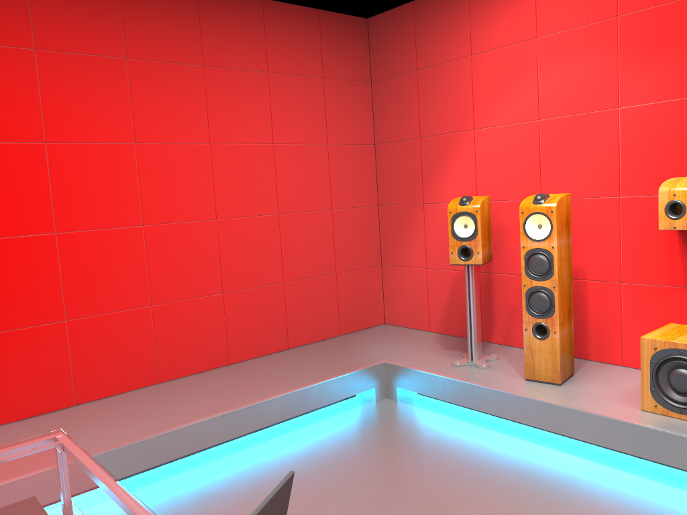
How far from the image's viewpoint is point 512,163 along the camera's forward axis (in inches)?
154

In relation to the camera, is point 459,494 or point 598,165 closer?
point 459,494

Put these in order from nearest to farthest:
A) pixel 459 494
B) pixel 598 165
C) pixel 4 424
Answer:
pixel 459 494, pixel 4 424, pixel 598 165

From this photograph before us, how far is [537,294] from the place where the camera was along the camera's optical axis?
326cm

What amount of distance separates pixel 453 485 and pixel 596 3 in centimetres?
274

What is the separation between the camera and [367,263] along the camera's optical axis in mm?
4875

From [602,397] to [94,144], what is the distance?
3.11 metres

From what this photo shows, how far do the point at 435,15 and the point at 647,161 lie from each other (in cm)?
185

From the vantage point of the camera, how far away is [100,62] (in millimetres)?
3443

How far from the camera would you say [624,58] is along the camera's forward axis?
3.30m

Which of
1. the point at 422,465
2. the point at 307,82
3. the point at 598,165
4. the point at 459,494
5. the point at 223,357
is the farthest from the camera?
the point at 307,82

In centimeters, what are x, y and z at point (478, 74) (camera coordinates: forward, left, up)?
(404, -91, 125)

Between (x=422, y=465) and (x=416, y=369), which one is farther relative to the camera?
(x=416, y=369)

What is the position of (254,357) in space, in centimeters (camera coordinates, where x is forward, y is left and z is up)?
(421, 63, -70)

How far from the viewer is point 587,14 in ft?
11.3

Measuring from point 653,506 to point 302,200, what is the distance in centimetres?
291

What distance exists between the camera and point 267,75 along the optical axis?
165 inches

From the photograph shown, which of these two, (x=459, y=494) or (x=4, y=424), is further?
(x=4, y=424)

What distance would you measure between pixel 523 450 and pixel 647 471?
1.86ft

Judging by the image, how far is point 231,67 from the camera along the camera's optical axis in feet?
13.1

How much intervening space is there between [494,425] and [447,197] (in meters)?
1.70

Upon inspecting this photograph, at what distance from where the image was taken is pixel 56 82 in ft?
10.8

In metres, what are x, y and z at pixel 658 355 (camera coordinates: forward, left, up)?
(2.75, -1.46, -0.45)
